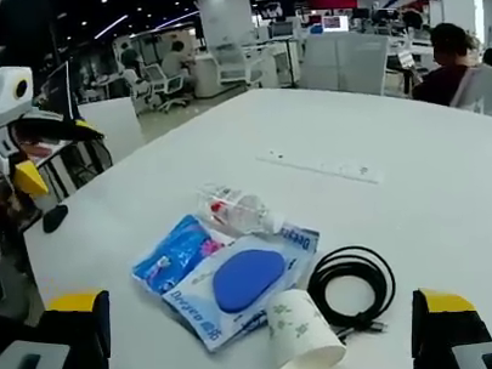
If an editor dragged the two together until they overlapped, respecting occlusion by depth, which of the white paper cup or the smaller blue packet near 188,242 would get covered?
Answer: the smaller blue packet
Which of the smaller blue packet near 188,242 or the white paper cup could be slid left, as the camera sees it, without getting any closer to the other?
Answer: the smaller blue packet
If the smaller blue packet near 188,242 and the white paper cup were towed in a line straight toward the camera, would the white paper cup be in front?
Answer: yes
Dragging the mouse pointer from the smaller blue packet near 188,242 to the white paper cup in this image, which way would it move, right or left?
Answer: right
